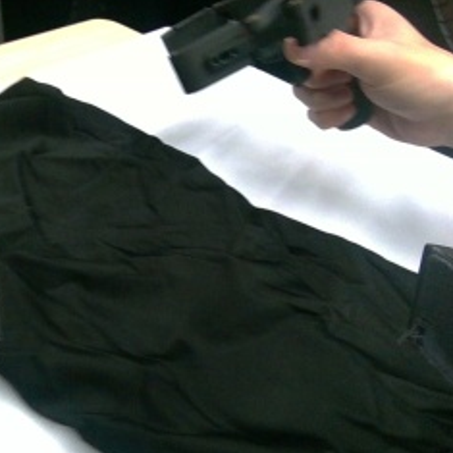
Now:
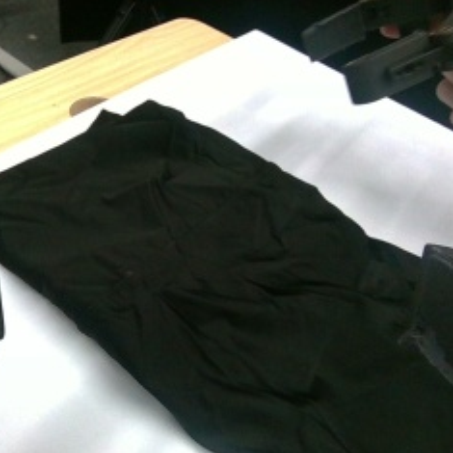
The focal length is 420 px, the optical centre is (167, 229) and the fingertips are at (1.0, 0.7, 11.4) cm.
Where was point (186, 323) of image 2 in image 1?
[30, 286]
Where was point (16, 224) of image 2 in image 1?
out of view
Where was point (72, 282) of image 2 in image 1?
out of view
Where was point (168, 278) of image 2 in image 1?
[17, 243]
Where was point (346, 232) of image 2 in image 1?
[226, 200]
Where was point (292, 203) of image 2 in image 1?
[171, 173]
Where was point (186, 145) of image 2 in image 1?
[64, 121]
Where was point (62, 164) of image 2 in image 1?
out of view
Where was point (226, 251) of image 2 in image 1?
[93, 220]
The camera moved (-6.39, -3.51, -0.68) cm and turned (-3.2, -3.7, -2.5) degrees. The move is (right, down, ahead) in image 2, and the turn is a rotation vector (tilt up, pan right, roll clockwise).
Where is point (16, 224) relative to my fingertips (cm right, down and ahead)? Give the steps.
Same point in image 1: out of view, so can't triangulate
Depth by eye ≈ 24.6 cm
Right of the camera = (x - centre x) × depth / focal length = (16 - 167) × 24.6 / 420 = -8.8 cm
Down from the camera = (y - centre y) × depth / focal length = (224 - 229) × 24.6 / 420 = -0.3 cm
From the fingertips = (right, down, depth) - fingertips = (-8.8, -0.3, 24.6) - (1.0, 0.7, 11.4) = (-9.8, -1.0, 13.2) cm
Would the fingertips close on that exact spot? no
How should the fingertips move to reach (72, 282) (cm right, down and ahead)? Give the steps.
Same point in image 1: out of view, so can't triangulate
Depth by eye ≈ 22.4 cm
Right of the camera = (x - centre x) × depth / focal length = (72 - 167) × 22.4 / 420 = -5.1 cm
Down from the camera = (y - centre y) × depth / focal length = (282 - 229) × 22.4 / 420 = 2.8 cm
From the fingertips = (right, down, depth) - fingertips = (-5.1, 2.8, 22.4) - (1.0, 0.7, 11.4) = (-6.1, 2.1, 11.0) cm
Would the fingertips close on that exact spot? no
